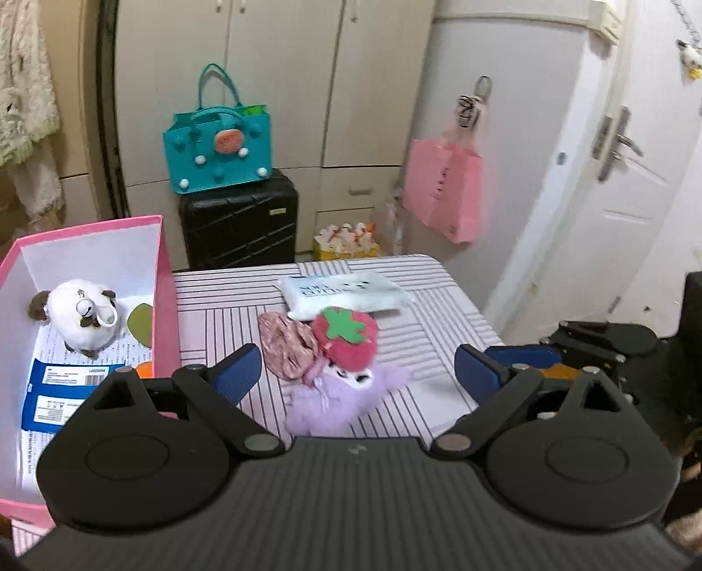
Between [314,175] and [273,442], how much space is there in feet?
3.877

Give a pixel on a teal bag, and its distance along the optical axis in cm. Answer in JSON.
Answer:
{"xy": [220, 145], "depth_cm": 76.3}

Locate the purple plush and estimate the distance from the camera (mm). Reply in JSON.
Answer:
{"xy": [338, 400], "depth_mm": 268}

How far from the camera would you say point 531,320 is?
1.029 metres

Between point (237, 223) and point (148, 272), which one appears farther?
point (237, 223)

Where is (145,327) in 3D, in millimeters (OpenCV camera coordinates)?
(-217, 60, 287)

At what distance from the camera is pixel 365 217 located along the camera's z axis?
1.392 meters

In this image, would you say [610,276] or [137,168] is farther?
[610,276]

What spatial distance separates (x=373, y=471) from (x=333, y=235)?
131.2 centimetres

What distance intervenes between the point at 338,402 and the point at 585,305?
4.302 ft

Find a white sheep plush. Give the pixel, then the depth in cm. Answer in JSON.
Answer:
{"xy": [81, 314], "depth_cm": 23.2}

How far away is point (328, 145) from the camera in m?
1.114

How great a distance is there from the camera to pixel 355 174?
48.78 inches

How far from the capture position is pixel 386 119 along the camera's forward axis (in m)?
1.139

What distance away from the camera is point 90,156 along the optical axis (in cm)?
83.0

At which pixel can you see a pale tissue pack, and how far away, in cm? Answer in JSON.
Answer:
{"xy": [342, 292], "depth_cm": 36.1}

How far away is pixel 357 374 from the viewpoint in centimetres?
28.3

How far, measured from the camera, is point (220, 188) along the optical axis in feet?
2.854

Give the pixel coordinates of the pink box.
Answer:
[165,286]

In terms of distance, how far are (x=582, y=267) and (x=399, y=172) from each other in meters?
0.814

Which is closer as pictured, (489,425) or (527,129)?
(489,425)

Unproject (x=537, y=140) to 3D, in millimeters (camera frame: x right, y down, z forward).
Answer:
(460, -325, 683)

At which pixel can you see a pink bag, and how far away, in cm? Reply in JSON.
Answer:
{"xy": [443, 189], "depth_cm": 96.5}
